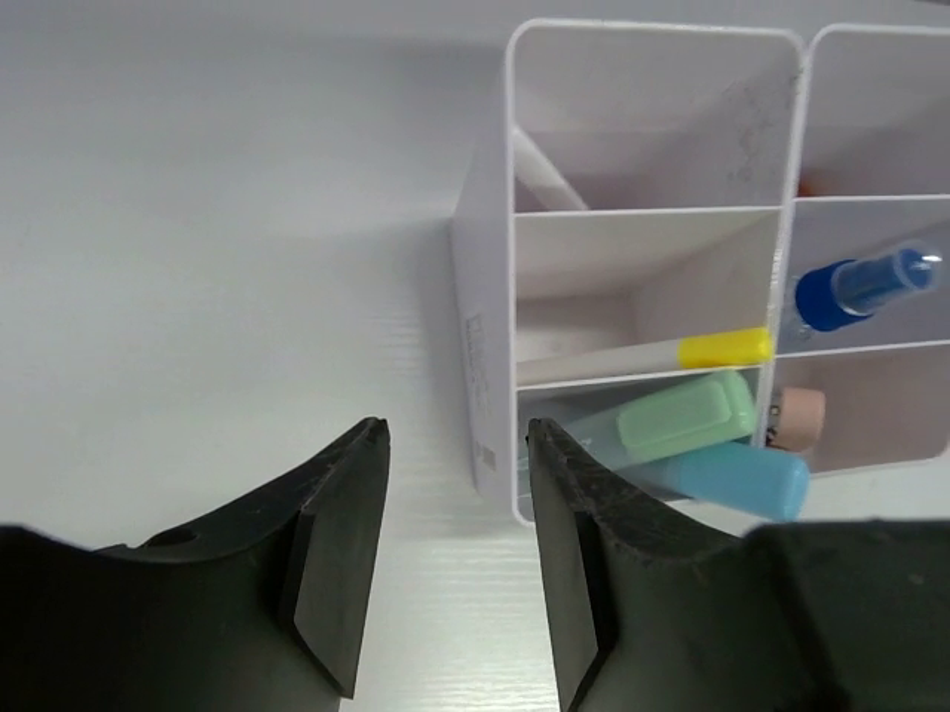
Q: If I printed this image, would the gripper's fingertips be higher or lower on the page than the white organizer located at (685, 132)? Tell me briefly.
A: In the image, the gripper's fingertips appear lower than the white organizer located at (685, 132).
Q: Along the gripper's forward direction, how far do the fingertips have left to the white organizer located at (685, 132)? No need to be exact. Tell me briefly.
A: 13 cm along the approach axis.
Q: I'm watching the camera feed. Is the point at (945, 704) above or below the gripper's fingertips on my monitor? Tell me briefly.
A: The point at (945, 704) appears below the gripper's fingertips in the photo.
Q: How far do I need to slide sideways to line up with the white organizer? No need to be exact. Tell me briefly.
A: 9 cm right.
